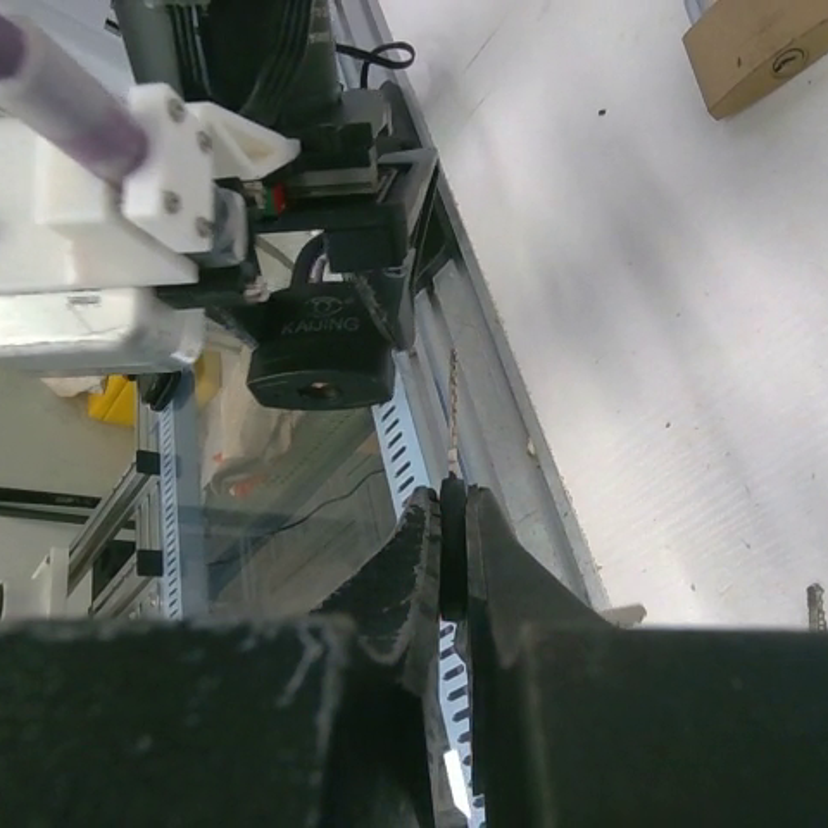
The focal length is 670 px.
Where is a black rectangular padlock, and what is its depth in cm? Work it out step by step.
Pixel: (319, 357)
Edges: (259, 346), (388, 346)
Apparent size = 388 - 259 = 129 px
True size: about 5.2 cm
Depth = focal length * true size / apparent size = 670 * 5.2 / 129 = 27.0 cm
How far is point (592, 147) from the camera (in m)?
0.366
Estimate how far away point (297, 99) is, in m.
0.180
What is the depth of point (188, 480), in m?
0.735
